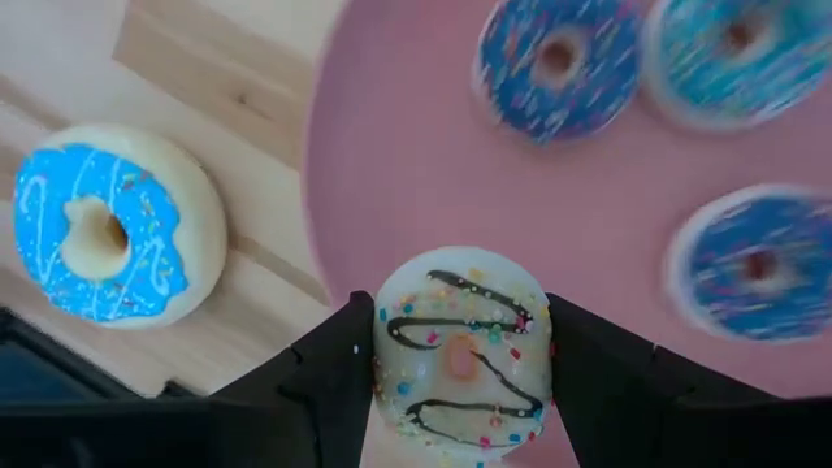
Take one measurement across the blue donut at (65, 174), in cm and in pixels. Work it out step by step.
Real size ≈ 6.7 cm
Edges: (86, 144), (110, 322)
Size in the image = sqrt((110 - 86)^2 + (322 - 144)^2) = 180 px
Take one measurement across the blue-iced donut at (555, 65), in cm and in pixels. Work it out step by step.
Real size ≈ 4.7 cm
Edges: (473, 72), (637, 72)
Size in the image = 637 - 473 = 164 px
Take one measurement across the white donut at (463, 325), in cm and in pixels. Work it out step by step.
Real size ≈ 3.7 cm
Edges: (376, 353), (549, 353)
Size in the image = 549 - 376 = 173 px
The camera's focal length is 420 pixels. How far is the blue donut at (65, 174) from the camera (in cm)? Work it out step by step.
Depth = focal length * real size / size in the image = 420 * 6.7 / 180 = 15.6 cm
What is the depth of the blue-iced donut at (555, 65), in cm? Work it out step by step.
Depth = focal length * real size / size in the image = 420 * 4.7 / 164 = 12.0 cm
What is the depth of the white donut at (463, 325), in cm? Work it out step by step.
Depth = focal length * real size / size in the image = 420 * 3.7 / 173 = 9.0 cm
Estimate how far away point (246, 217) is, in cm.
17.2
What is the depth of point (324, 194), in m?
0.14
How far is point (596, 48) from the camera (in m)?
0.12
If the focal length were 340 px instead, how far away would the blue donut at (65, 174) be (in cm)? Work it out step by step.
Depth = focal length * real size / size in the image = 340 * 6.7 / 180 = 12.7 cm
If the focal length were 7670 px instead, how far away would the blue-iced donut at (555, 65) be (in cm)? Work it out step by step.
Depth = focal length * real size / size in the image = 7670 * 4.7 / 164 = 219.8 cm
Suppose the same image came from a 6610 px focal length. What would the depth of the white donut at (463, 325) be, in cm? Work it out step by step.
Depth = focal length * real size / size in the image = 6610 * 3.7 / 173 = 141.4 cm
